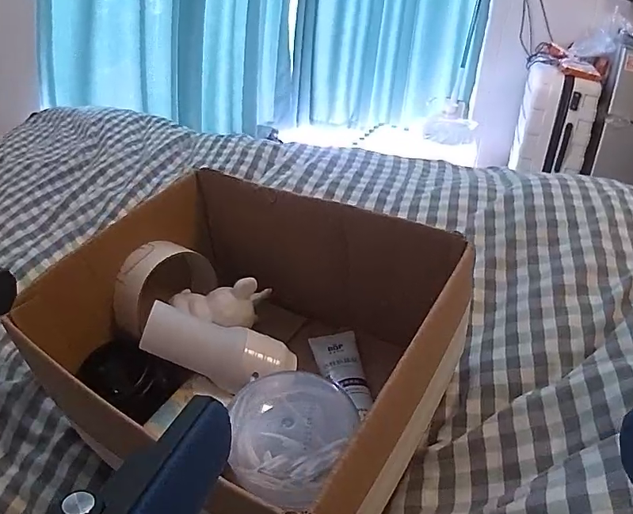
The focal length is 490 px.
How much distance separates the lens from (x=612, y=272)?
321 millimetres

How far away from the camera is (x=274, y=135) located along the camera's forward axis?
2.246m

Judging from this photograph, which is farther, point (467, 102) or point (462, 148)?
point (467, 102)

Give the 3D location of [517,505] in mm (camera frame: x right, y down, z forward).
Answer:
(91, 121, 198)

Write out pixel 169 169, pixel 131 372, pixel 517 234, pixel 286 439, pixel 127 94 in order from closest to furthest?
pixel 286 439 < pixel 131 372 < pixel 517 234 < pixel 169 169 < pixel 127 94

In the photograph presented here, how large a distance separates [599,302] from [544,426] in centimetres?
11.7

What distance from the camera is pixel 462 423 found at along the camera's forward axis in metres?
0.284

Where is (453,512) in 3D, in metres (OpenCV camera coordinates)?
(0.068, 0.138, 0.230)

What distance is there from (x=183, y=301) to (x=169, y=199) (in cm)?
7.5

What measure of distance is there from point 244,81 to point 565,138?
1307 millimetres

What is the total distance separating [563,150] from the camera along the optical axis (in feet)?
5.673

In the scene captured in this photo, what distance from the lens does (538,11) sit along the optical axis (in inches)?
72.58

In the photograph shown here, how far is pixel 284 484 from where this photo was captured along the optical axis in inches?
7.62

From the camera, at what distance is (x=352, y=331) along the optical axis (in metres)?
0.350

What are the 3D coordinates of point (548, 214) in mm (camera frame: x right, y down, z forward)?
(200, -38, 390)

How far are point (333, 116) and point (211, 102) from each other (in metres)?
0.900

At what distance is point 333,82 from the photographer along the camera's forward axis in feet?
7.829

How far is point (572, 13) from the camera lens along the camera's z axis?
69.95 inches

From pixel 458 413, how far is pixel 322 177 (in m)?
0.327

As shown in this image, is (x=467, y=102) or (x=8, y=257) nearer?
(x=8, y=257)

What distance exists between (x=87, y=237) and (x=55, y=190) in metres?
0.115

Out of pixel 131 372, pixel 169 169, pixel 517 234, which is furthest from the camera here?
pixel 169 169

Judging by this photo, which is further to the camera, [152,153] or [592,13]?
[592,13]
